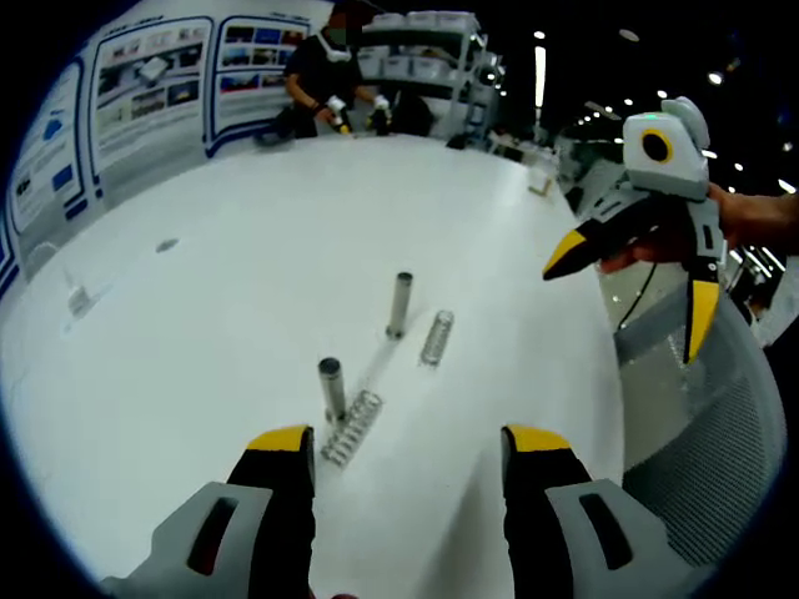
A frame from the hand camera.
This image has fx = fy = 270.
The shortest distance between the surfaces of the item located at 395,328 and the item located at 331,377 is 7.4 cm.
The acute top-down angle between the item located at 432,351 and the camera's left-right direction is 69 deg.
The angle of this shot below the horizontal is 41 deg.
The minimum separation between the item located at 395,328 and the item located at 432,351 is 1.9 cm.
